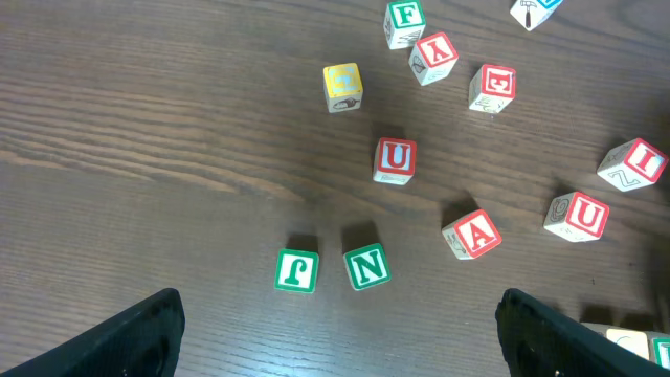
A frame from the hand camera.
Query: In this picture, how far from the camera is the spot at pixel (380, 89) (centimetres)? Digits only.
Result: 32.8
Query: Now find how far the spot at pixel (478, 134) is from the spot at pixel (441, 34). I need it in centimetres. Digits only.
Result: 9.8
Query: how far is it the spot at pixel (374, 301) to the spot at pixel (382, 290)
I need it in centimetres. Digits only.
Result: 1.1
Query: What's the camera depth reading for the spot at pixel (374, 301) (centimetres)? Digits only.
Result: 28.1
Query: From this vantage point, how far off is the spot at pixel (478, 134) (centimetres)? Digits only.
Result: 31.8
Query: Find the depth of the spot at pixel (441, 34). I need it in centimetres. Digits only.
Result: 30.7
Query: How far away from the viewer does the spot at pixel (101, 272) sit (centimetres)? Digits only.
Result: 28.1
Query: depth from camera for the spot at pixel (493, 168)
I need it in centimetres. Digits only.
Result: 31.1
